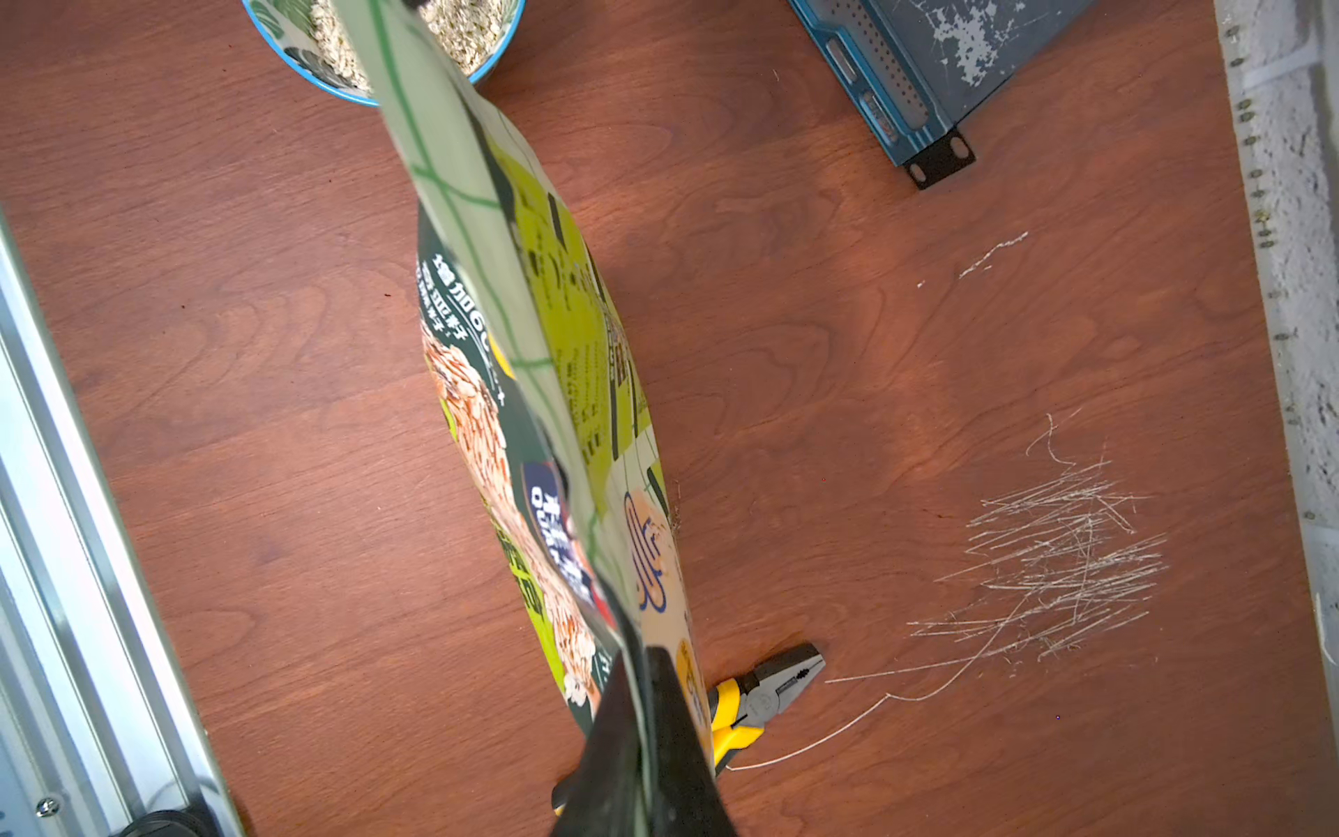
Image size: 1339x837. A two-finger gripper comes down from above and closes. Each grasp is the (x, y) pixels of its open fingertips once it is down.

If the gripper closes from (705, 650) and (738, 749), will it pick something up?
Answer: No

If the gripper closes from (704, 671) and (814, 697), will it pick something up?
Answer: Yes

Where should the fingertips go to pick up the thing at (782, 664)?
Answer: [[752, 631], [787, 727]]

